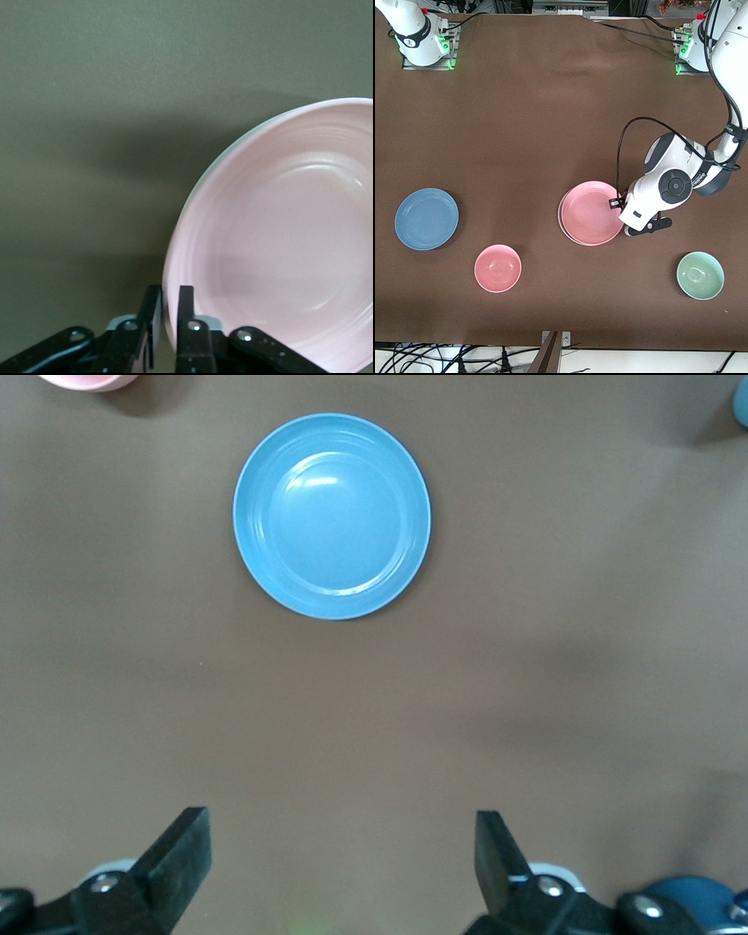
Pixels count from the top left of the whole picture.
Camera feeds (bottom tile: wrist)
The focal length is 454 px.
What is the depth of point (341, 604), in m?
0.486
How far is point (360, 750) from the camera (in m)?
0.544
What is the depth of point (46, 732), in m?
0.565
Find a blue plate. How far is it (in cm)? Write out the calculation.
Location: (333, 515)
Edge pixels: (259, 443), (404, 589)
Span in pixels = sqrt((404 - 259)**2 + (589 - 443)**2) = 206 px
Real span ~ 20.3 cm
Depth = focal length * real span / span in pixels = 454 * 20.3 / 206 = 44.7 cm
